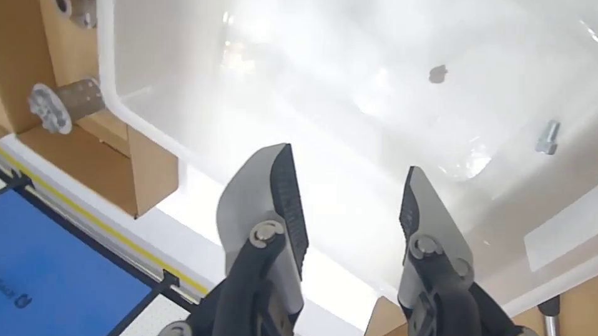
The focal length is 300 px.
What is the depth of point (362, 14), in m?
0.200
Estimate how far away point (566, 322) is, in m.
0.261
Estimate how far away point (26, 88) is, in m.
0.335
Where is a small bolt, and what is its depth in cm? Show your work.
Location: (548, 136)
Edge pixels: (544, 153), (553, 120)
Span in pixels = √((553 − 544)² + (153 − 120)²) = 34 px
Real span ≈ 2.3 cm
Distance = focal length × real span / span in pixels = 300 × 2.3 / 34 = 20.3 cm
